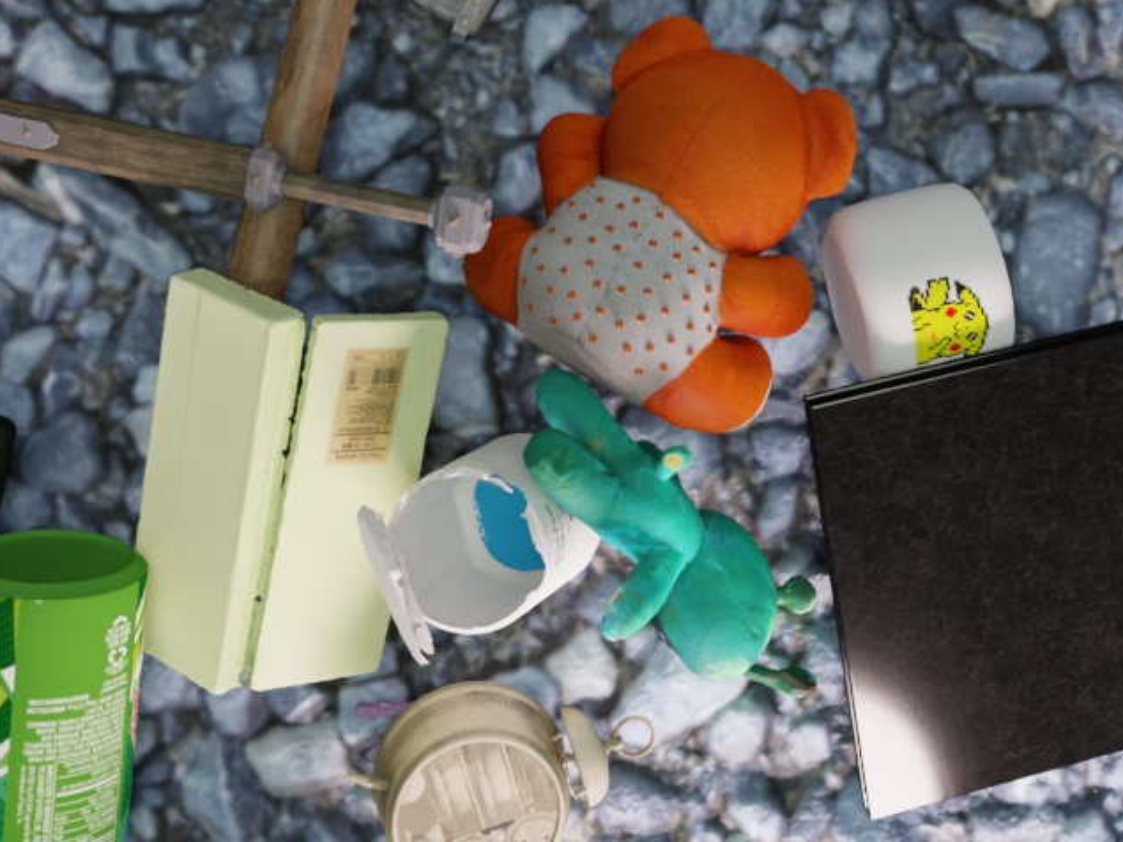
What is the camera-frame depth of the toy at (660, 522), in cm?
74.4
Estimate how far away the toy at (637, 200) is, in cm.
76.8
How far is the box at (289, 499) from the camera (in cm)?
73.2
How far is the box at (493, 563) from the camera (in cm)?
71.9
